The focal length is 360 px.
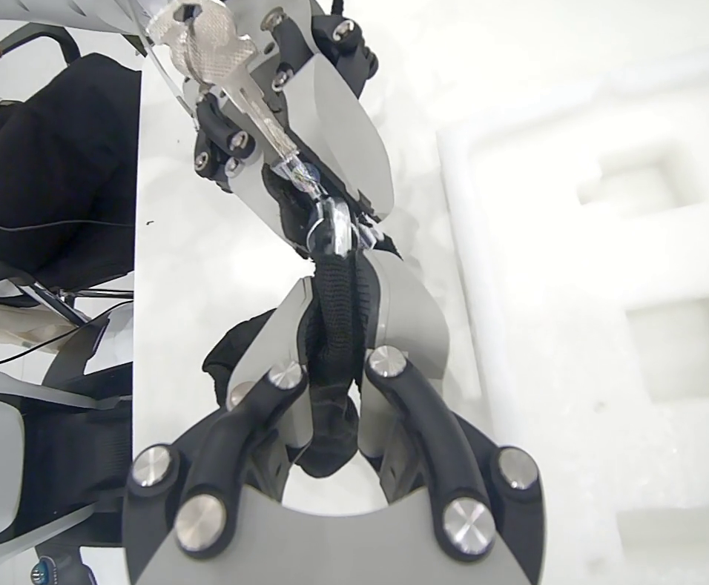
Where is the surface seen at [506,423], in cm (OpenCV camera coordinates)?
(7.8, 6.8, 18.3)

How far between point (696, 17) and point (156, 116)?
1.757ft

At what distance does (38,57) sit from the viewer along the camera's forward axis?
4.232ft

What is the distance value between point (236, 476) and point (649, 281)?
0.709 ft

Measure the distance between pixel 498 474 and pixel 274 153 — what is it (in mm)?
122

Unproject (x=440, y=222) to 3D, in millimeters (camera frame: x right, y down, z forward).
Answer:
(63, -52, 259)

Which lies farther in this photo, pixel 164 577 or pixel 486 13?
pixel 486 13

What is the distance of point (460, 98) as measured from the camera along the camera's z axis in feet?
0.886

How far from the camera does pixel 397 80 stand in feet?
0.973

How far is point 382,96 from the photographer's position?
0.982 ft

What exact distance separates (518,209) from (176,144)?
1.240ft

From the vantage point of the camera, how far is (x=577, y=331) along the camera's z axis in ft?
0.606

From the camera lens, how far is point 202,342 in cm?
32.2

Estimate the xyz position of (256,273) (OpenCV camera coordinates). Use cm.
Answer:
(-9.0, -1.7, 31.7)

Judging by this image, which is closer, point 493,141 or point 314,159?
point 314,159

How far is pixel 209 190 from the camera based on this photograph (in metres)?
0.359

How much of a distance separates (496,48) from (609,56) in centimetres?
8.2

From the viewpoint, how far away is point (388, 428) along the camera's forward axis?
0.272 ft

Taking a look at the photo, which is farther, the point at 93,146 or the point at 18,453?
the point at 93,146

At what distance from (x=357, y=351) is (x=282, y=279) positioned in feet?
0.695

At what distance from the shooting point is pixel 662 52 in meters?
0.220

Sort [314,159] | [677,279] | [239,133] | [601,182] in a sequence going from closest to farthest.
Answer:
[314,159] → [239,133] → [677,279] → [601,182]

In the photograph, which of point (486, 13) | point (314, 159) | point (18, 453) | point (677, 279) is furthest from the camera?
point (18, 453)
